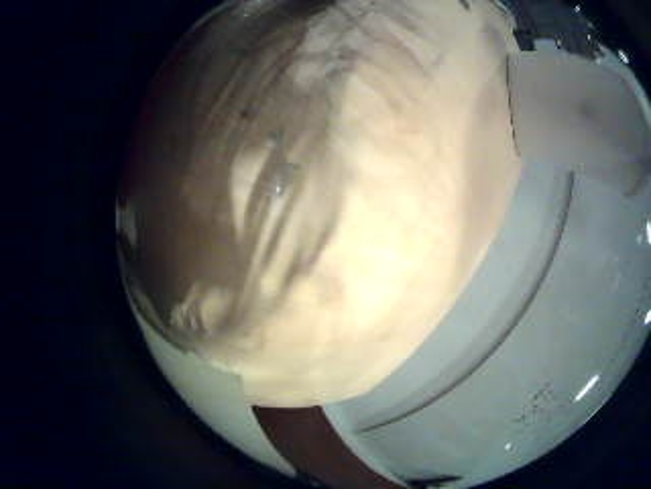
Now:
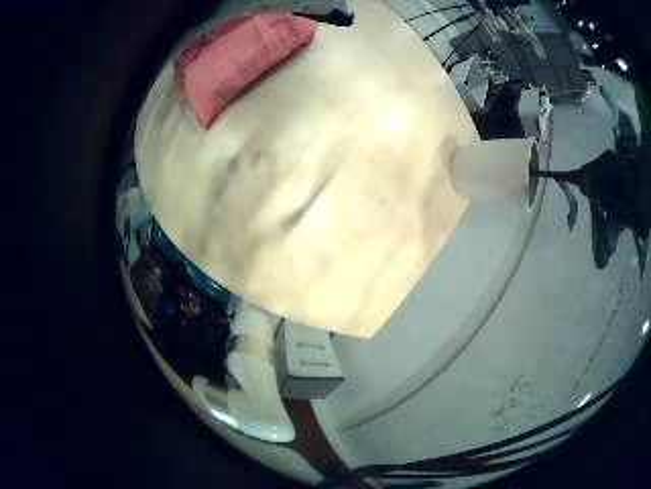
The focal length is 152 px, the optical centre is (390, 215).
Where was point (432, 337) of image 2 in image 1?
[444, 346]
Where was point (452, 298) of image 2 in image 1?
[469, 299]
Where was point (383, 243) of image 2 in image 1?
[338, 329]
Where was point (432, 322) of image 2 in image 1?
[443, 329]
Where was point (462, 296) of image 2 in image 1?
[482, 296]
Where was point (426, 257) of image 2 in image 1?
[453, 293]
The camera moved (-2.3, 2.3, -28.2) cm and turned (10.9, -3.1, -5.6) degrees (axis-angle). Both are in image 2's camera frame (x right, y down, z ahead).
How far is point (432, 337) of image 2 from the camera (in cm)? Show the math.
In image 1: (444, 346)
Lens distortion: too large to triangulate
Estimated depth ≈ 65.9 cm
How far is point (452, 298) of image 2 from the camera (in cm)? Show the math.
In image 1: (469, 299)
Lens distortion: too large to triangulate
Estimated depth ≈ 72.1 cm
